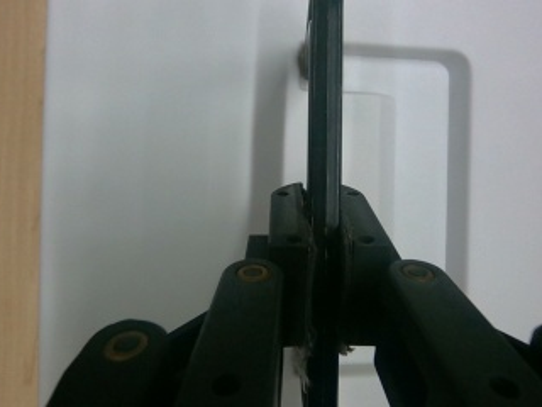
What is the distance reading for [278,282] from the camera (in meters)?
0.07

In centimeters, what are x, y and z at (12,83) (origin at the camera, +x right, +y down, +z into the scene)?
(-19.8, -9.2, 28.5)

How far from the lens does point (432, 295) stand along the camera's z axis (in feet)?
0.22

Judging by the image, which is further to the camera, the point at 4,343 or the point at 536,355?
the point at 4,343

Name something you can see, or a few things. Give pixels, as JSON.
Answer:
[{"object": "bar", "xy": [324, 119]}]

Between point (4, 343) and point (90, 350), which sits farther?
point (4, 343)

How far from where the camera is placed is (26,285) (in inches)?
11.12

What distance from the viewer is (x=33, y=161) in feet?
0.93

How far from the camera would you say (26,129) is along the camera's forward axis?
11.17 inches

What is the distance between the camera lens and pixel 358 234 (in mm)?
83

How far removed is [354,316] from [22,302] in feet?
0.96

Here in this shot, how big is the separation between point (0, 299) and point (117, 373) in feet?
0.98

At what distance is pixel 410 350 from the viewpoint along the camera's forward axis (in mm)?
61

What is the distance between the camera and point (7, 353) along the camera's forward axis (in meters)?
0.28

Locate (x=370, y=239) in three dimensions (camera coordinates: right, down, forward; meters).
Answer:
(0.022, 0.008, 0.083)

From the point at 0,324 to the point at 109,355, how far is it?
297 millimetres

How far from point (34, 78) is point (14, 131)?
0.142ft

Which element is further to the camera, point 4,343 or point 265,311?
point 4,343
